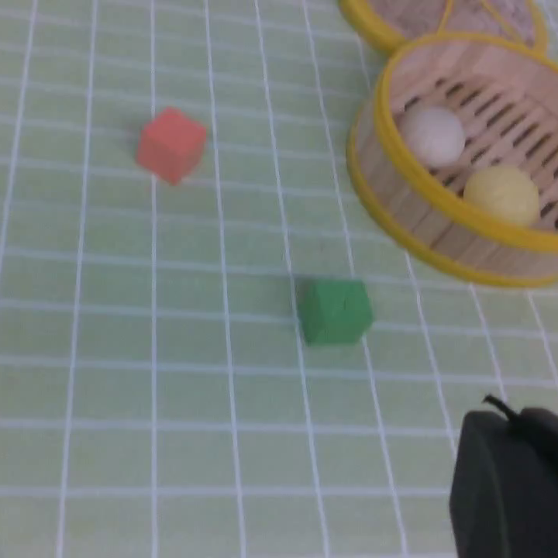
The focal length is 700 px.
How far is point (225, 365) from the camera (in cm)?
45.7
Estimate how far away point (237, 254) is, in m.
0.51
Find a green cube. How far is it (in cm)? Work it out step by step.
Pixel: (335, 308)
Edge pixels: (299, 313), (371, 309)
Apparent size = sqrt((371 - 299)^2 + (313 - 309)^2) = 72 px
Actual size: about 4.9 cm
Distance from the camera = focal length * actual size / apparent size = 700 * 4.9 / 72 = 47.6 cm
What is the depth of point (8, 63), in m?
0.56
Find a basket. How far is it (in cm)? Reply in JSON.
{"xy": [542, 126], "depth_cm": 61.0}
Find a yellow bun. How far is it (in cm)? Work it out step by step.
Pixel: (501, 191)
Edge pixels: (471, 175), (539, 209)
Apparent size = sqrt((539 - 471)^2 + (209 - 175)^2) = 76 px
Actual size: about 5.5 cm
Distance from the camera = focal length * actual size / apparent size = 700 * 5.5 / 76 = 50.7 cm
